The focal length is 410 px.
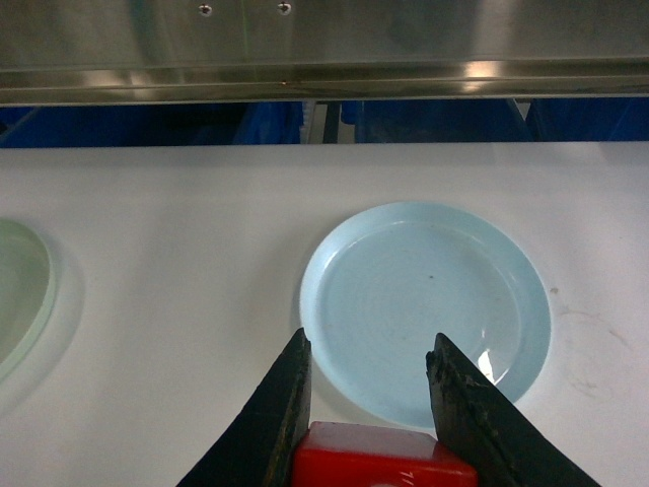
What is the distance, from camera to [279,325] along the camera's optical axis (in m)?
0.316

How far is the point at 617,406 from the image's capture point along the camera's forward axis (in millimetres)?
274

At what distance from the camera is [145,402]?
11.34 inches

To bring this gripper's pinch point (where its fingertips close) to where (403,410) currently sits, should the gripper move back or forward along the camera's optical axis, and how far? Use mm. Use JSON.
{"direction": "forward", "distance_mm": 172}

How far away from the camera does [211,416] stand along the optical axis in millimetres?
281

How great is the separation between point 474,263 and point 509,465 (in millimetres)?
290

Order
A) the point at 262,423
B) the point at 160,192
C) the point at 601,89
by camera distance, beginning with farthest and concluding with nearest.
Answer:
the point at 160,192 → the point at 601,89 → the point at 262,423

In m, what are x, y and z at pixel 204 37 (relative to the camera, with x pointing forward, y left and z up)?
(0.296, 0.093, 0.158)

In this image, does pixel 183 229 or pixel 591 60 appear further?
pixel 183 229

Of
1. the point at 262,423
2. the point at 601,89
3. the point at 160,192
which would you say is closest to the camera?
the point at 262,423

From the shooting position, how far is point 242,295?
1.089 feet

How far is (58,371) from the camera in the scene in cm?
30.1

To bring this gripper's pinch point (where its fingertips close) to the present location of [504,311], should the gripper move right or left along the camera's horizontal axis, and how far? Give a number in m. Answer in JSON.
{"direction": "right", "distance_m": 0.124}

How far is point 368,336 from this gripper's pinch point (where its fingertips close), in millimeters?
210

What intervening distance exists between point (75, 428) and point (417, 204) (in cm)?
30.9

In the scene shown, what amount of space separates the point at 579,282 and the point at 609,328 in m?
0.041

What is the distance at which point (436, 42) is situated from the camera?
28.9 cm

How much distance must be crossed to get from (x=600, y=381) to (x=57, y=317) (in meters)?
0.415

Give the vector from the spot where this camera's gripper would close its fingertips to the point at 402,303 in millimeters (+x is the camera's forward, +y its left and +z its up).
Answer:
(218, -46, -18)

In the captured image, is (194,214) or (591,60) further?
(194,214)

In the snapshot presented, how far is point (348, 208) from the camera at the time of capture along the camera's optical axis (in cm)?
37.7

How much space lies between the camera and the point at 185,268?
13.73 inches

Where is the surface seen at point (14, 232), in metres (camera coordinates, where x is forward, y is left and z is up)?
(0.357, 0.281, 0.017)

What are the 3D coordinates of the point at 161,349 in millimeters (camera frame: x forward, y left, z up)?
(309, 130, -74)

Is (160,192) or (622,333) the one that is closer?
(622,333)

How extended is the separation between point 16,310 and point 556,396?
416 mm

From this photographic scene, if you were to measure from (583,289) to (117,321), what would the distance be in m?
0.374
